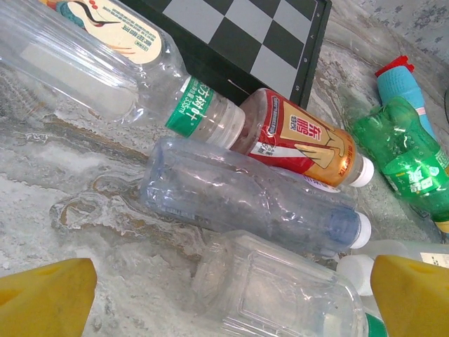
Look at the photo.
**Question:** From the end effector's own viewpoint, up or down to point at the green label at column 189, row 112?
Options: down | up
**Answer:** up

**Question:** Camera view: the green label at column 189, row 112 left or right of the gripper?
Options: left | right
**Answer:** left

**Question:** Is the green bottle leftward or rightward of the gripper?
Options: left | right
**Answer:** right

**Question:** How much approach distance remains between the fingertips and the green label at column 189, row 112?
Options: 4.4 inches | 2.5 inches | 1.4 inches | 0.8 inches
**Answer:** 4.4 inches

**Question:** Would a 5.8 inches advance of the TCP along its approach vector fall short of the green bottle?
Options: Yes | No
**Answer:** Yes

